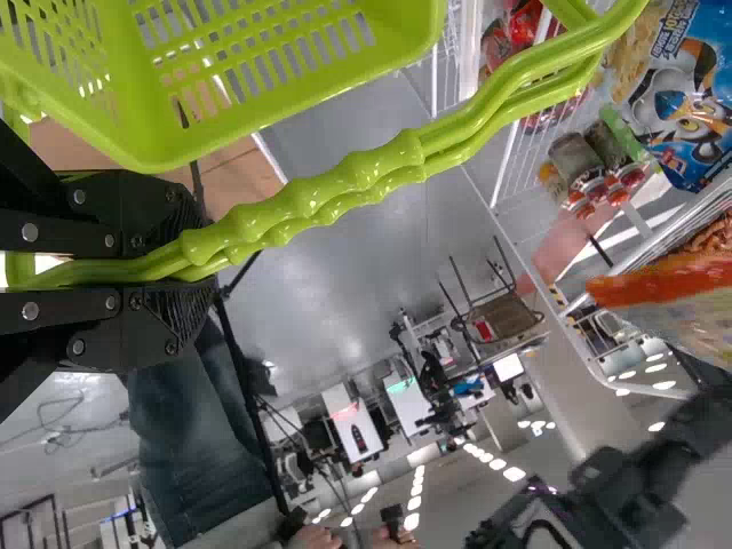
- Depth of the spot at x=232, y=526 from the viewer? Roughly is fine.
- Somewhere near 100 cm.
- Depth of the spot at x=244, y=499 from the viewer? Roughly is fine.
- Somewhere near 104 cm.
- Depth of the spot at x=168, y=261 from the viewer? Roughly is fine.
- Somewhere near 15 cm.
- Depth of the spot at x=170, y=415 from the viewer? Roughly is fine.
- Somewhere near 107 cm.
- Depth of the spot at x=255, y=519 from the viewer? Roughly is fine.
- Somewhere near 101 cm.
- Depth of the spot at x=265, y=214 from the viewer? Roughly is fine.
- Somewhere near 15 cm.
